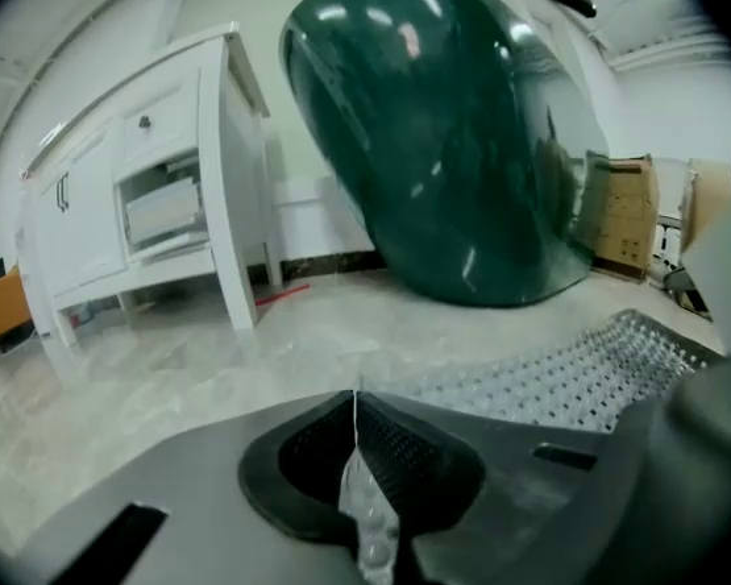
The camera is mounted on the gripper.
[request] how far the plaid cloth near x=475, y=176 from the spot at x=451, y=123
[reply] I'd need a view that shows the plaid cloth, and this one doesn't.
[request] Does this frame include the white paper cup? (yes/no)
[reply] no
